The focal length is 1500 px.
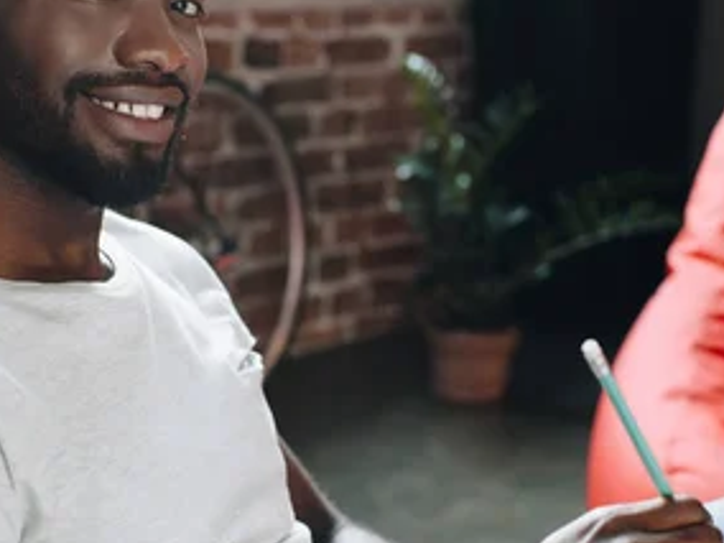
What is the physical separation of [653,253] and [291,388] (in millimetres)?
1183

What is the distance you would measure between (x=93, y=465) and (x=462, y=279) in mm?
2497

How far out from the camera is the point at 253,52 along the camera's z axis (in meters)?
3.32

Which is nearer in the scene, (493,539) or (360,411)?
(493,539)

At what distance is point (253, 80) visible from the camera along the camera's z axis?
11.0ft

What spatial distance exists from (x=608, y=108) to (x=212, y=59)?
115 centimetres

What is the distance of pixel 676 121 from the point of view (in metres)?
4.10

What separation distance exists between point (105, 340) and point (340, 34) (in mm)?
2588

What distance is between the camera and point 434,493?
2.83 meters

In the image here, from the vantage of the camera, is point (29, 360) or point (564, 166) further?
point (564, 166)

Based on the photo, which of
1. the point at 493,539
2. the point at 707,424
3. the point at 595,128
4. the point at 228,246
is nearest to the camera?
the point at 707,424

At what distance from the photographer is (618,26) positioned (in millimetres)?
3879

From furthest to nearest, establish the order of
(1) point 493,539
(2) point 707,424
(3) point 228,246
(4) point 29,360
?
(3) point 228,246 > (1) point 493,539 > (2) point 707,424 > (4) point 29,360

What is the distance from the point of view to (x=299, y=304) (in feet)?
11.2

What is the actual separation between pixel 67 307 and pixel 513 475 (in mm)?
2025

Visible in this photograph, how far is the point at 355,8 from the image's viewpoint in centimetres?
356

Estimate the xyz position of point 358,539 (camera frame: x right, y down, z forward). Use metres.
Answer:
(0.00, 0.23, 1.29)

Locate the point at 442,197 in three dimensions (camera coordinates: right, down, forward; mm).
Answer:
(177, -164, 3348)

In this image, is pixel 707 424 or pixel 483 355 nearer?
pixel 707 424

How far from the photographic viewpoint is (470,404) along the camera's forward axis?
3.41 meters

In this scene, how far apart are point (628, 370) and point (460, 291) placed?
52.5 inches

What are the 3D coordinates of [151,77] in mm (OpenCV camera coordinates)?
(-148, -136, 1045)

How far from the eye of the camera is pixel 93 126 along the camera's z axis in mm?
1032
